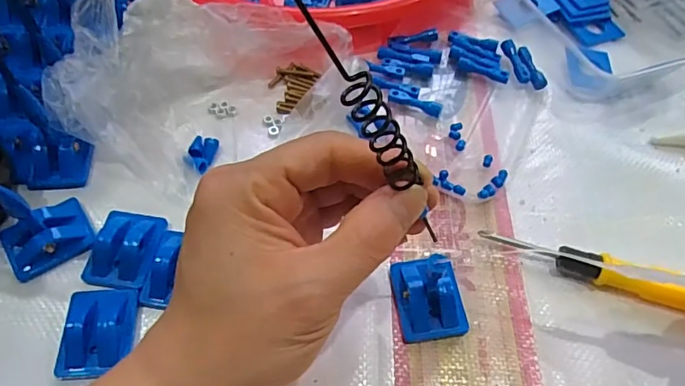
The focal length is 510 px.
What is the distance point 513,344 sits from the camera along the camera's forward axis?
0.27 meters

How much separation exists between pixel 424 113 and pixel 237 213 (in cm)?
20.0

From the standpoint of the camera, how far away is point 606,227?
0.31 metres

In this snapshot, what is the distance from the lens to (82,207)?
11.88 inches

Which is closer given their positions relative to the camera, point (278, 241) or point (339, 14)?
point (278, 241)

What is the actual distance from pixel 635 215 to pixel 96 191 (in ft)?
1.08

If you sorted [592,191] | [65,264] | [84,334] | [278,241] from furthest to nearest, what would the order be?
[592,191] → [65,264] → [84,334] → [278,241]

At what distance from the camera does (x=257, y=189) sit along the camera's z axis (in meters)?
0.18

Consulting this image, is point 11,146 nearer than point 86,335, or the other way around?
point 86,335

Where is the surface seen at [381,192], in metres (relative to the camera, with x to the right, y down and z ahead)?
(0.015, 0.000, 0.193)

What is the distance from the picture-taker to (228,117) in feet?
1.13

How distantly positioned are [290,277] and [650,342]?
0.694ft

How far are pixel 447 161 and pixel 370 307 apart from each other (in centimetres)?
11.0

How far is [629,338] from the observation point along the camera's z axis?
273 mm

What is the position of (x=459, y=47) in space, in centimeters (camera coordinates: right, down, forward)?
(8.6, -10.7, 37.5)

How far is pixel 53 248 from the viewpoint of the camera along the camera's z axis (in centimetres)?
27.9

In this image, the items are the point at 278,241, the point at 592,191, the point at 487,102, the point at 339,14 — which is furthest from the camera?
the point at 339,14

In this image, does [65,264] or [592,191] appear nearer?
[65,264]

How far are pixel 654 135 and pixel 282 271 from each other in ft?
0.96

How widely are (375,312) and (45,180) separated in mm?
214

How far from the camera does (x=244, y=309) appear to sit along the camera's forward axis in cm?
17.3

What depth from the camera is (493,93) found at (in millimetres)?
363

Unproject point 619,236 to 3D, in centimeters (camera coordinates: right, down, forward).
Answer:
(16.6, 2.6, 30.6)
